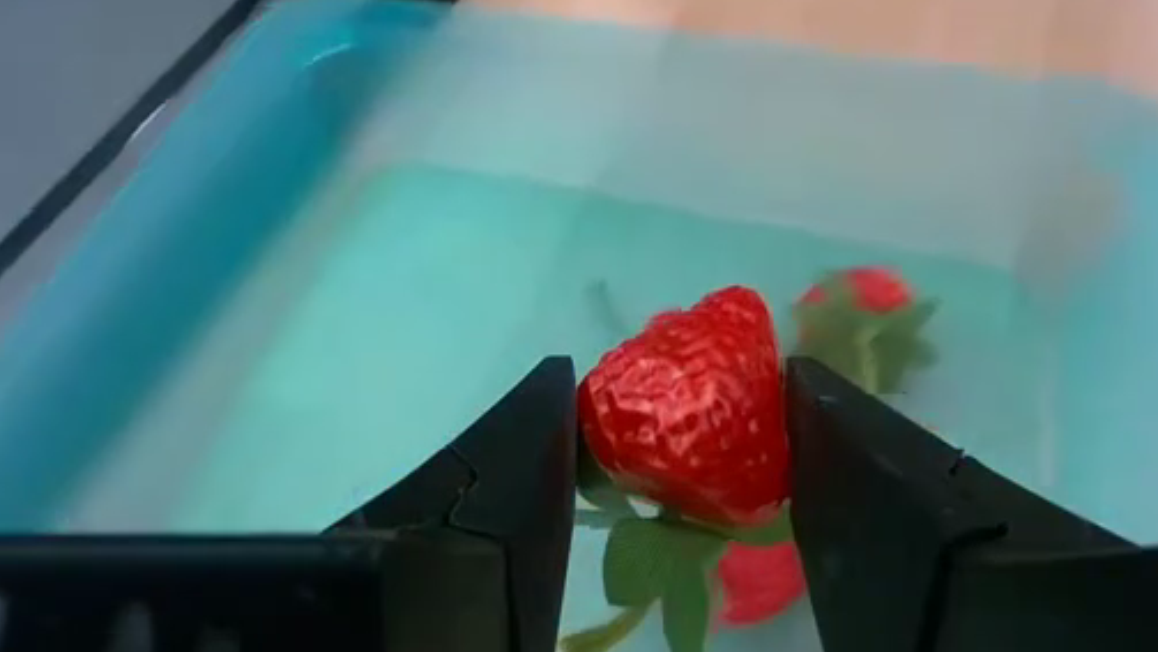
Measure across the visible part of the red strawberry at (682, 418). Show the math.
Physical span ≈ 2.7 cm
Opposite edges: (671, 311), (692, 515)
Span in pixels = sqrt((692 - 671)^2 + (515 - 311)^2) = 205 px
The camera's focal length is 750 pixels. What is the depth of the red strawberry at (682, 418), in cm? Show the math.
Depth = focal length * physical span / span in pixels = 750 * 2.7 / 205 = 9.9 cm
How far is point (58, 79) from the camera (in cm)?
184.3
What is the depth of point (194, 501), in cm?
21.2
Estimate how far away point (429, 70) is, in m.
0.262
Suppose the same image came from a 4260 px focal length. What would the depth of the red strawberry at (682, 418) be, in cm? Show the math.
Depth = focal length * physical span / span in pixels = 4260 * 2.7 / 205 = 56.1 cm
